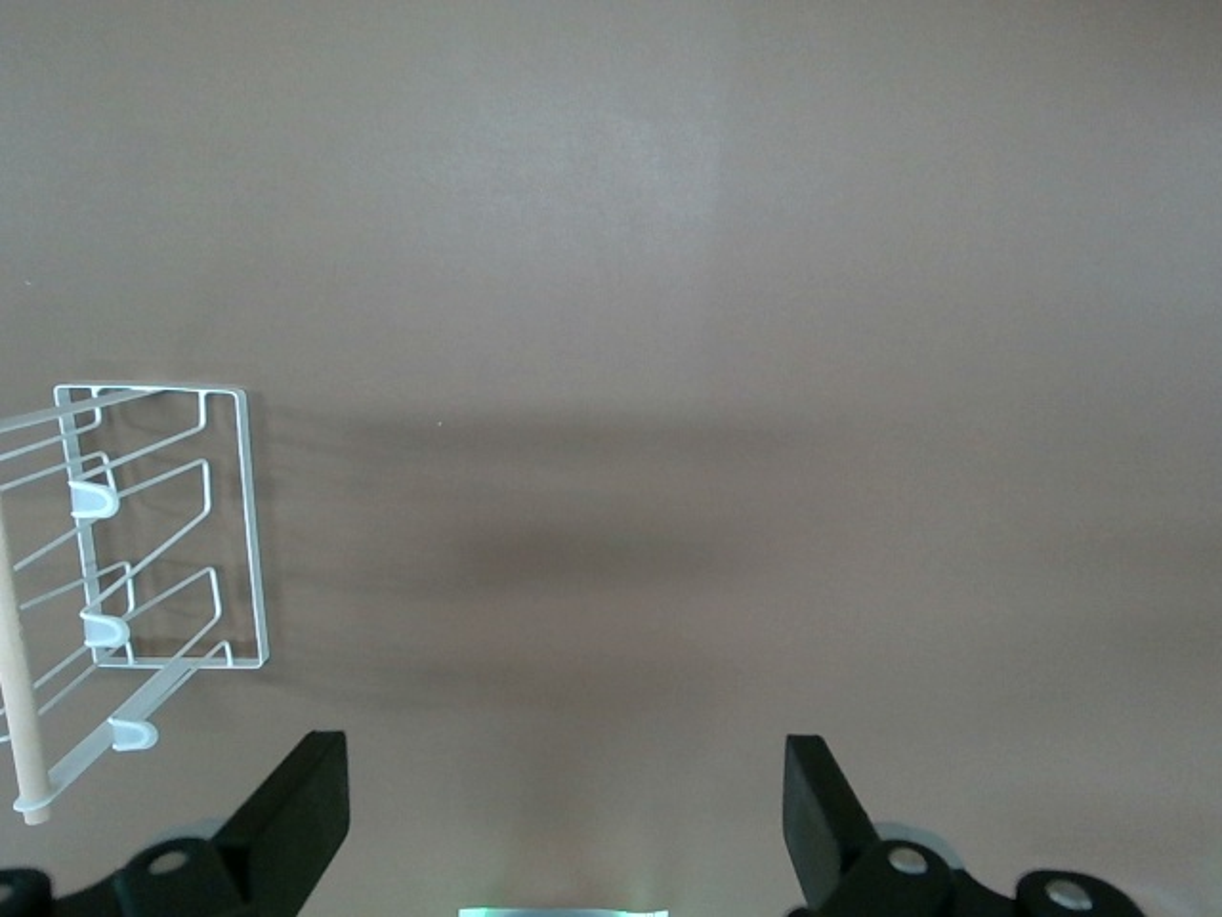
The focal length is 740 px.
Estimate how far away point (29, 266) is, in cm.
52.7
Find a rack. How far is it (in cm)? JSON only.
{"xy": [180, 602], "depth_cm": 59.4}
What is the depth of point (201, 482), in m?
0.57
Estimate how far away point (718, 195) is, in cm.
52.9
